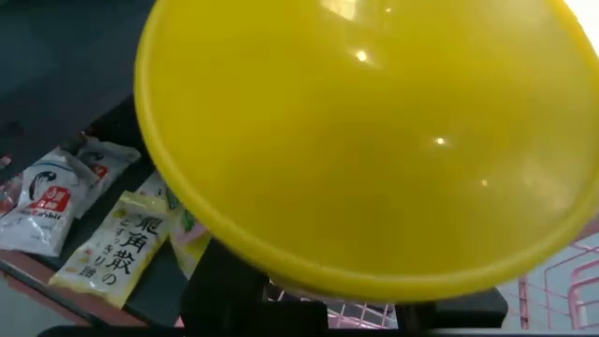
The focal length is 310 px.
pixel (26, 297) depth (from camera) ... 37.9 inches.
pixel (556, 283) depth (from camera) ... 16.8 inches.
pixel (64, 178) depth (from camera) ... 22.6 inches.
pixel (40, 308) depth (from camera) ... 37.1 inches.
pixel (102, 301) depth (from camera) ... 18.9 inches.
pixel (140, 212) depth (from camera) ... 22.7 inches.
